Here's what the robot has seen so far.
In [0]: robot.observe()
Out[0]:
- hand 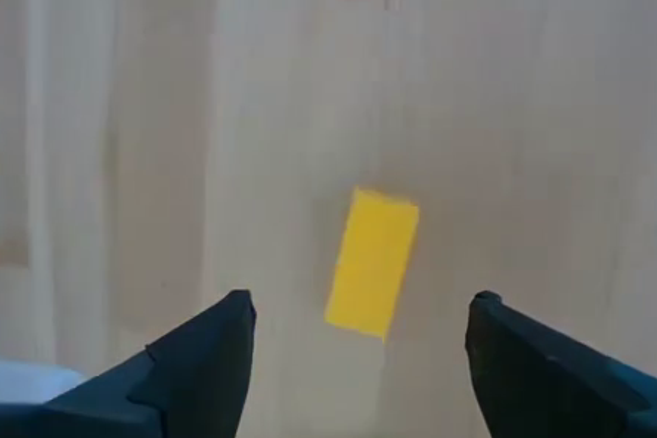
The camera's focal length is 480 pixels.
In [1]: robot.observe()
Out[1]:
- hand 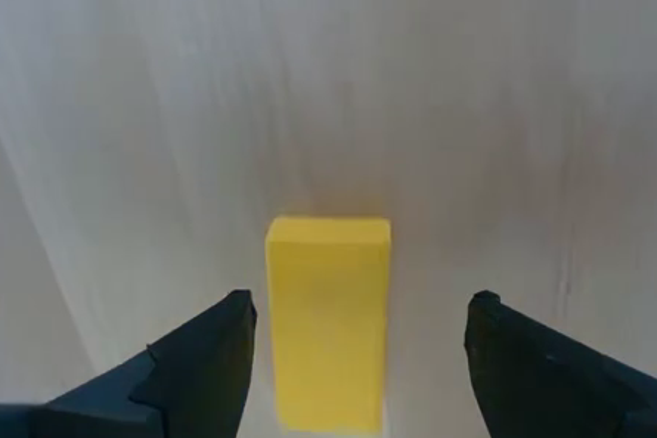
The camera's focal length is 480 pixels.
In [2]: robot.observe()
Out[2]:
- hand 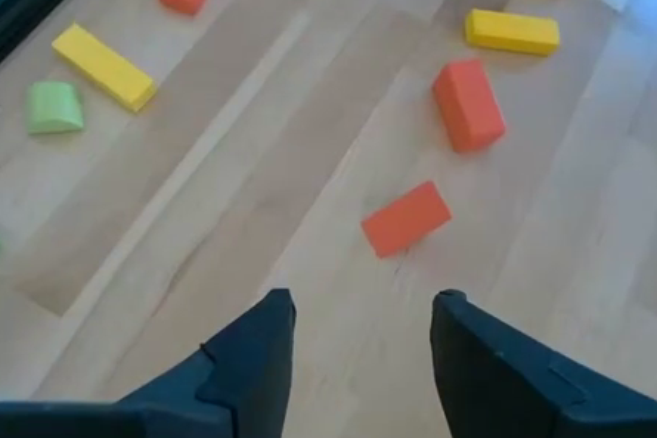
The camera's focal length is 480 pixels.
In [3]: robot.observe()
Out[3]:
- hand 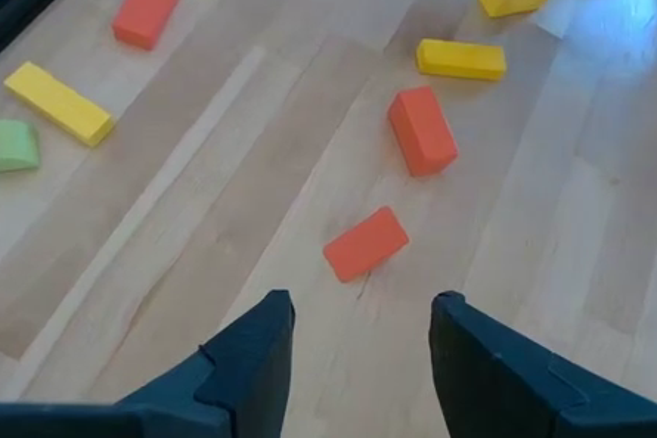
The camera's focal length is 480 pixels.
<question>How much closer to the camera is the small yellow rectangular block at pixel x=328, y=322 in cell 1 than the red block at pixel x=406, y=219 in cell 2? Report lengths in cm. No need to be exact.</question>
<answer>21 centimetres</answer>
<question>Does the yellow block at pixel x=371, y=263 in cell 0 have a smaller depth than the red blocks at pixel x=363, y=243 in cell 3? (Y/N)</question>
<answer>Y</answer>
